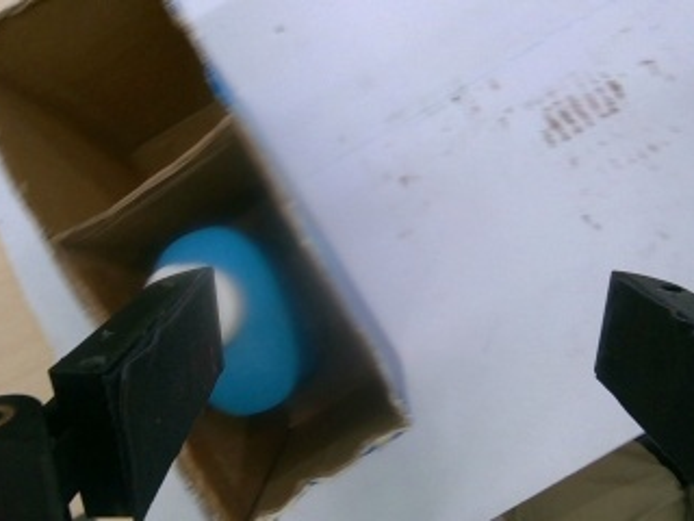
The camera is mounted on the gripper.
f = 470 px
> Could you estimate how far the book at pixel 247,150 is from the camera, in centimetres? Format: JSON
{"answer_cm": null}
